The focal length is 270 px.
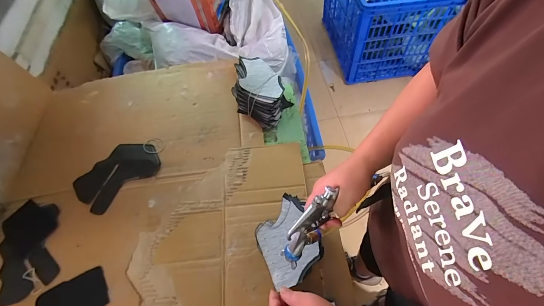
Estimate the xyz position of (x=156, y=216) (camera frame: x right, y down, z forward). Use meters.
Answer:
(-0.246, 0.134, 0.577)

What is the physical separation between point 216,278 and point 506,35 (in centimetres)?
52.7

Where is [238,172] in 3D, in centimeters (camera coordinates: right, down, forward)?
(-7.7, 4.5, 61.8)

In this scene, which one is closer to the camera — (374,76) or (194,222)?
(194,222)

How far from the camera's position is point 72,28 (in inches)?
45.19

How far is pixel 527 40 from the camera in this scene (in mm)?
192

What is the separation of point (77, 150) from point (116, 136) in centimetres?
9.6

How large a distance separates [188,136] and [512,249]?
0.635 m

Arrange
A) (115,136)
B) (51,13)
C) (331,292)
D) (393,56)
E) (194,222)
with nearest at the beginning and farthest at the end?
(331,292) < (194,222) < (115,136) < (51,13) < (393,56)

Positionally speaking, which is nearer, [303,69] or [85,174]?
[85,174]

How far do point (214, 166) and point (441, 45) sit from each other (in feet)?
1.613

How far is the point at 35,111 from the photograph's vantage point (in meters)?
0.750

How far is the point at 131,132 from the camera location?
69.4 centimetres

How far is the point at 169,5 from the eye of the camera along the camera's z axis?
2.834ft

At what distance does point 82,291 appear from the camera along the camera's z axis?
515mm

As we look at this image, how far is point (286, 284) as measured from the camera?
17.01 inches

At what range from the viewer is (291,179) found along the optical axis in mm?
612

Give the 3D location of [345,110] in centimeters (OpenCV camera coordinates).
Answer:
(44.4, -26.0, 164.4)

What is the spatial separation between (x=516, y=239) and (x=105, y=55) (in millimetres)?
1373

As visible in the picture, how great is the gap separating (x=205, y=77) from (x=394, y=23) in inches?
44.72

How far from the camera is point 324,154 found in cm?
88.2

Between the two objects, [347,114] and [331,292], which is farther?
[347,114]

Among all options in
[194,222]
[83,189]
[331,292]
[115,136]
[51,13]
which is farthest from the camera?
[51,13]
